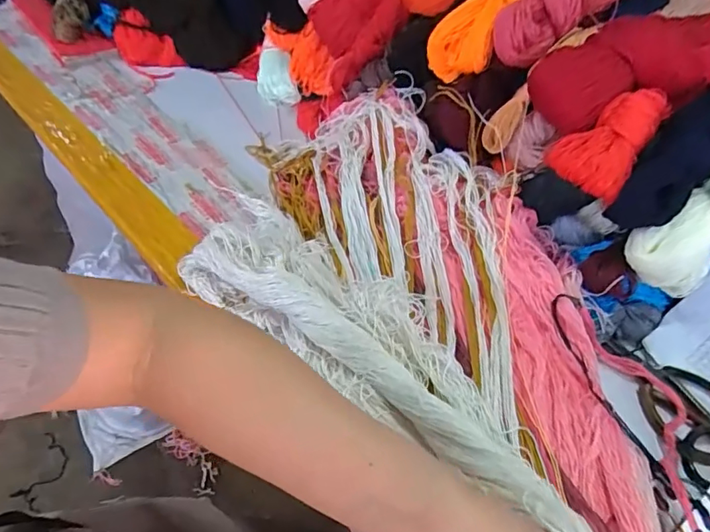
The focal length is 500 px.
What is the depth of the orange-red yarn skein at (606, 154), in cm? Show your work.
Edges: (654, 89), (587, 195)
Actual span ~ 13.0 cm
Span in the image = sqrt((654 - 587)**2 + (195 - 89)**2) = 125 px
Distance from the camera = focal length * actual span / span in the image = 500 * 13.0 / 125 = 52.0 cm
